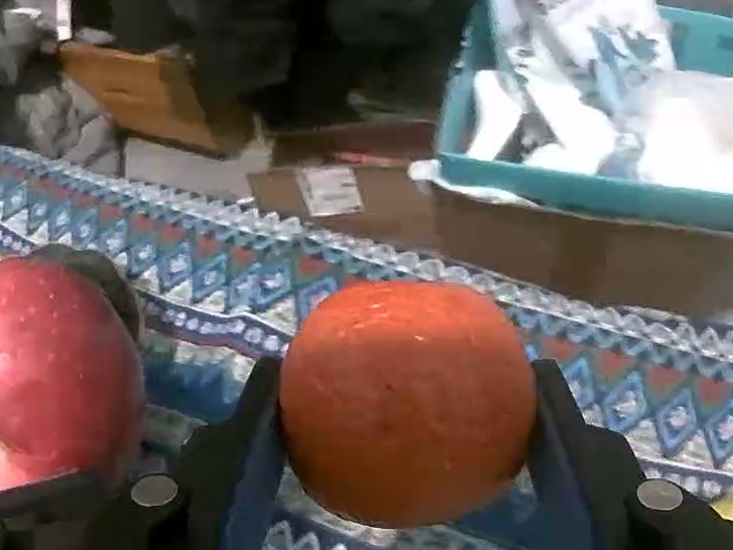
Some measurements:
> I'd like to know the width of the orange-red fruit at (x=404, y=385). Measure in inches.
Around 1.6 inches across.
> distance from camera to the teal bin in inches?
Roughly 24.9 inches from the viewpoint.
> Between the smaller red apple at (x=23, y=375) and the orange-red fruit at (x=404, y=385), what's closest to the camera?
It looks like the orange-red fruit is nearer.
